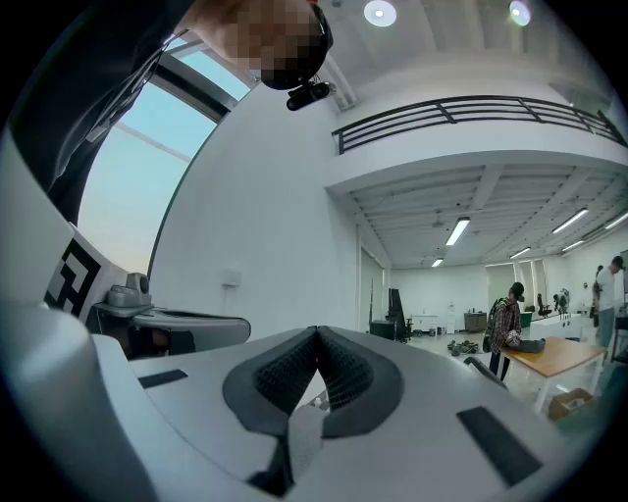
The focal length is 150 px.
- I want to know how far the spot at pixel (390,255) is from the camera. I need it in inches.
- 181.3in
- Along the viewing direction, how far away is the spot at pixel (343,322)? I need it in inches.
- 69.0in
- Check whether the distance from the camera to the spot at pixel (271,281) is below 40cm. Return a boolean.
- false
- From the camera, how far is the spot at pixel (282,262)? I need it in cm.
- 100.5cm
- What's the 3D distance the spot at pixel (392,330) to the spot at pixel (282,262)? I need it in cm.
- 206.8cm
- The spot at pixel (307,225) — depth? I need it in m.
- 1.291m
